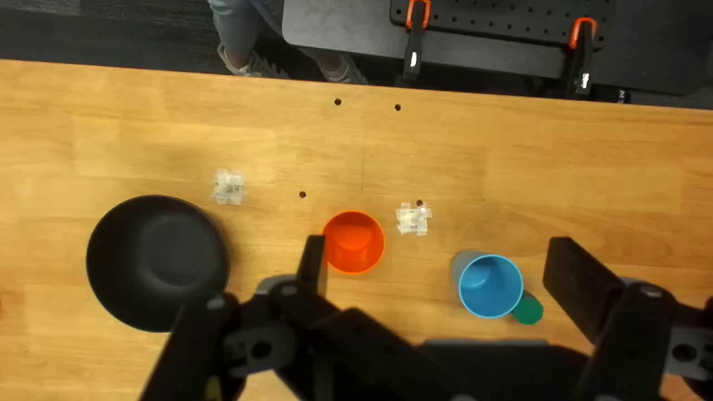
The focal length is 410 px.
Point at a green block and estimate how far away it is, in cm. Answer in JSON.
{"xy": [528, 310], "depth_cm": 53.7}
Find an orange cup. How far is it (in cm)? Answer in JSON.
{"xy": [357, 244], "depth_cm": 56.2}
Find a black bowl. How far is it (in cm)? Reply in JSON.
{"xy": [156, 261], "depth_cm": 55.6}
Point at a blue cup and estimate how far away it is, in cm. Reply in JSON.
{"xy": [491, 287], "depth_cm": 54.8}
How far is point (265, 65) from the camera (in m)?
1.213
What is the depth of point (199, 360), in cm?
8.7
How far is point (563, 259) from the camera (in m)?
0.147
